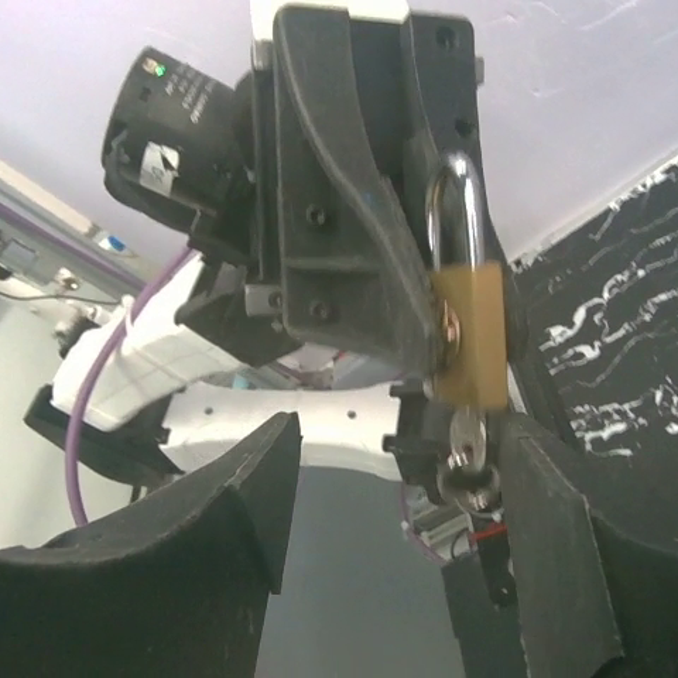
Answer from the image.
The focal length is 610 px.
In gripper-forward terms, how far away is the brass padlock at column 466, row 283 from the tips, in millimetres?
10
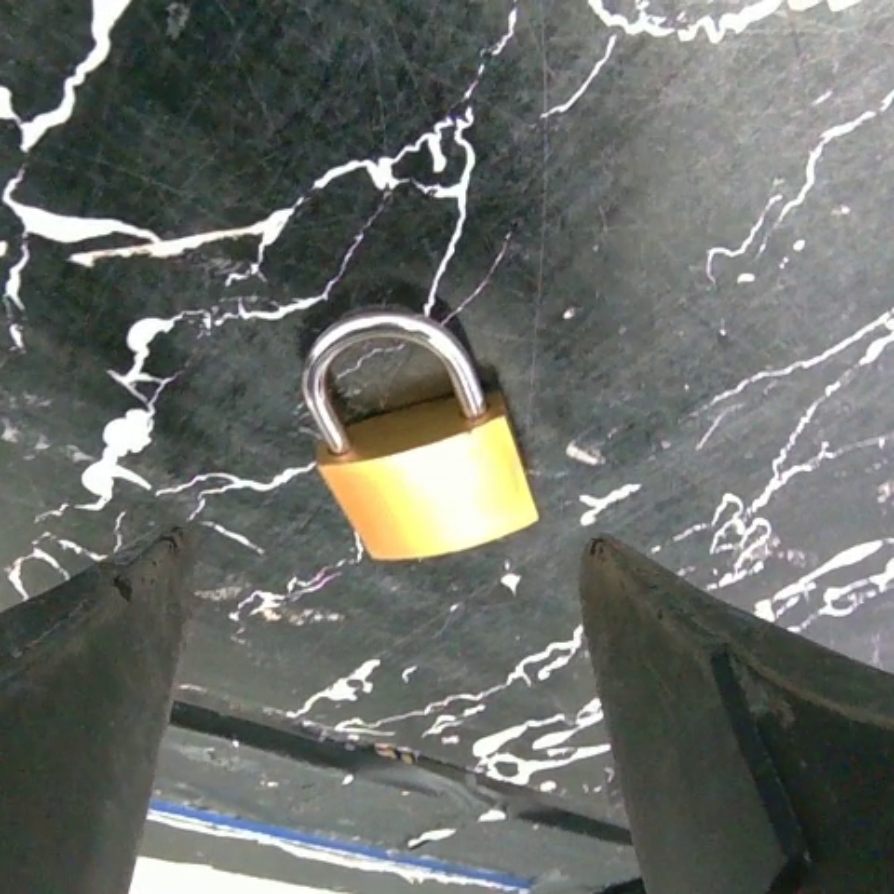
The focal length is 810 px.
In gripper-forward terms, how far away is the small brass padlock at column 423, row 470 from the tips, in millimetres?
11
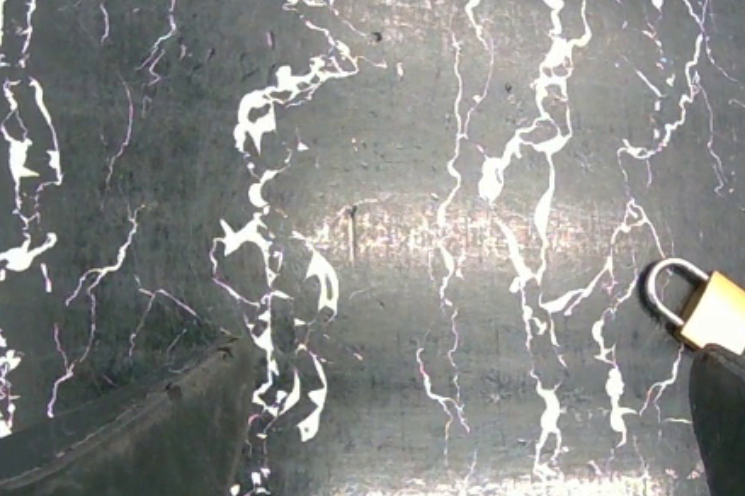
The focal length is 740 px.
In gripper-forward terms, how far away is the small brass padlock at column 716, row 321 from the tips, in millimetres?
119
